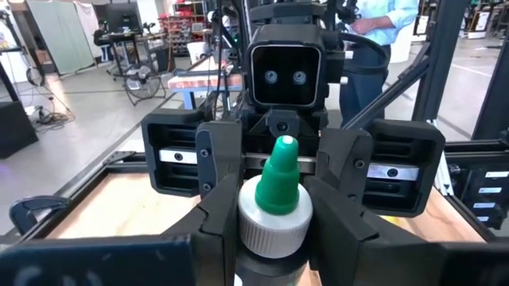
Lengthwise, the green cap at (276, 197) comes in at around 1 inch.
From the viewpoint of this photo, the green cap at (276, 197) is 3 inches away.
